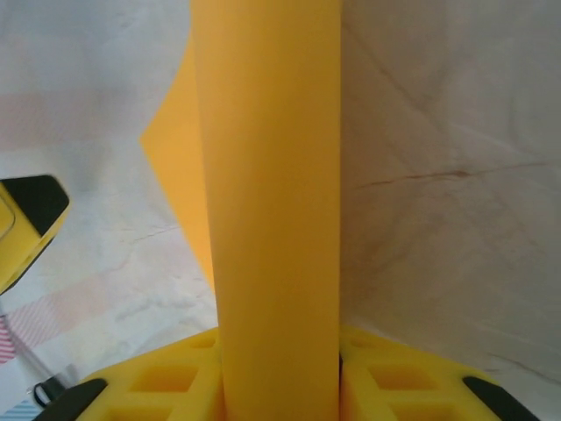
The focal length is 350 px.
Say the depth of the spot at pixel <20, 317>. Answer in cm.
The depth of the spot at pixel <20, 317> is 47.5 cm.
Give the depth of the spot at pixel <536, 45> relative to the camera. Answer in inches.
From the lens, the spot at pixel <536, 45> is about 2.4 in away.
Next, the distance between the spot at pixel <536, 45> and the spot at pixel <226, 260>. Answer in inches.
Going straight from the spot at pixel <536, 45> to the spot at pixel <226, 260> covers 2.6 in.
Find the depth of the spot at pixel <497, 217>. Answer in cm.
The camera sees the spot at pixel <497, 217> at a depth of 7.2 cm.
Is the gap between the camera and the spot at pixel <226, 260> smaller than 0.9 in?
No
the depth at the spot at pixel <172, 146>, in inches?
The spot at pixel <172, 146> is at a depth of 5.2 in.
